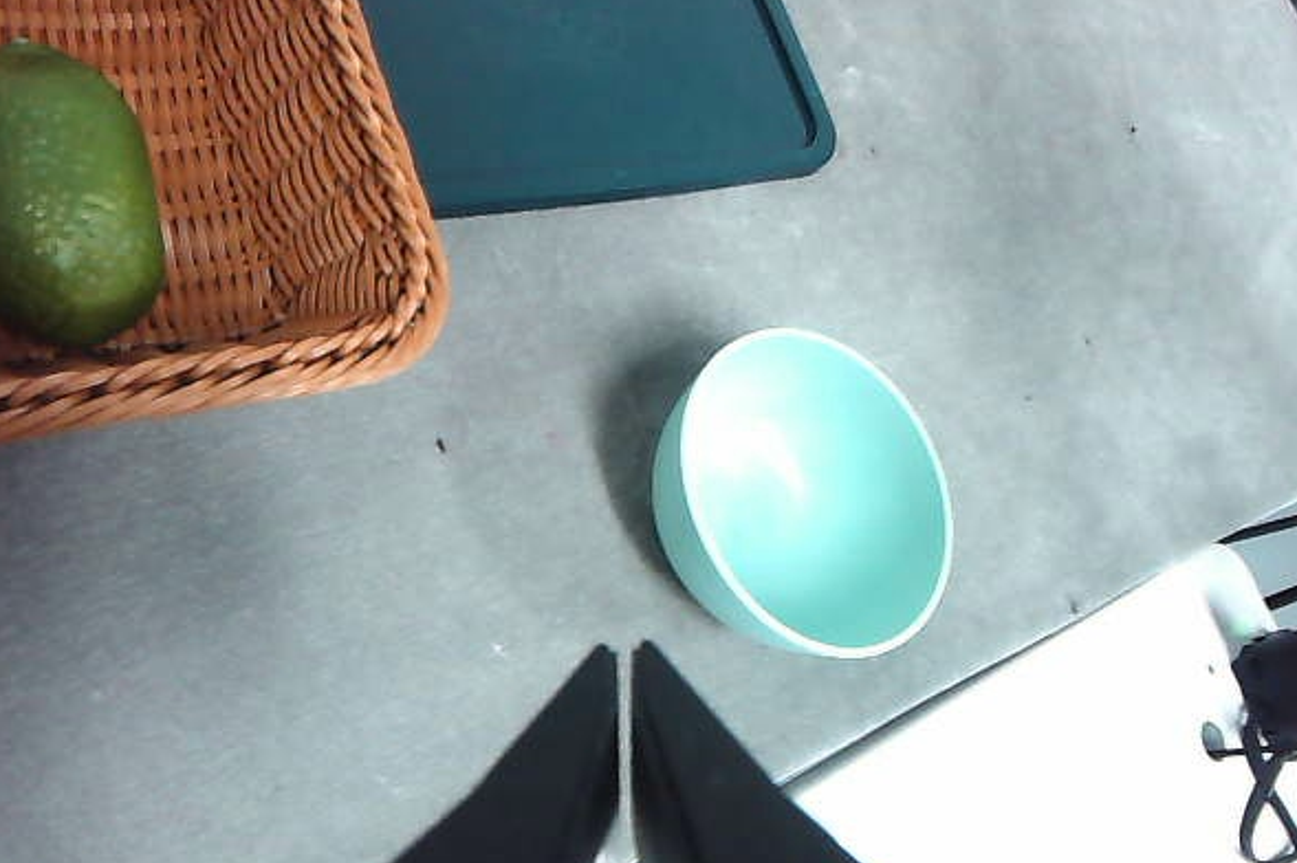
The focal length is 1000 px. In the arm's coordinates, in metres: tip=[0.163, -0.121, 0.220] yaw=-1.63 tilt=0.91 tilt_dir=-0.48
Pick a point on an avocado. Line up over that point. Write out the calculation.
Avocado: pixel (45, 190)
Spot straight below the gripper: (300, 813)
Offset right in the picture ≈ -0.093 m
Offset up in the picture ≈ 0.135 m
Picture right, in the arm's axes = (cos(yaw), sin(yaw)) = (cos(-1.63), sin(-1.63)) = (-0.059, -0.998)
Picture up, in the arm's axes = (-sin(yaw), cos(yaw)) = (0.998, -0.059)
Move = offset right · picture right + offset up · picture up = -0.093 · (-0.059, -0.998) + 0.135 · (0.998, -0.059) = (0.140, 0.085) m
New position = tip + move = (0.163, -0.121) + (0.140, 0.085) = (0.303, -0.036) m
Length of the move = √(0.140² + 0.085²) = 0.164 m
Already lined up (within 0.02 m)? 0.164 ≥ 0.02, so no
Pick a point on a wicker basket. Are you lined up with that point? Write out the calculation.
Wicker basket: pixel (324, 168)
Spot straight below the gripper: (300, 813)
Offset right in the picture ≈ -0.027 m (as if seen from straight overhead; perspective puts the point's pixel right of the landing spot)
Offset up in the picture ≈ 0.185 m
Picture right, in the arm's axes = (cos(yaw), sin(yaw)) = (cos(-1.63), sin(-1.63)) = (-0.059, -0.998)
Picture up, in the arm's axes = (-sin(yaw), cos(yaw)) = (0.998, -0.059)
Move = offset right · picture right + offset up · picture up = -0.027 · (-0.059, -0.998) + 0.185 · (0.998, -0.059) = (0.186, 0.016) m
New position = tip + move = (0.163, -0.121) + (0.186, 0.016) = (0.349, -0.105) m
Length of the move = √(0.186² + 0.016²) = 0.187 m
Lined up (within 0.02 m)? 0.187 ≥ 0.02, so no
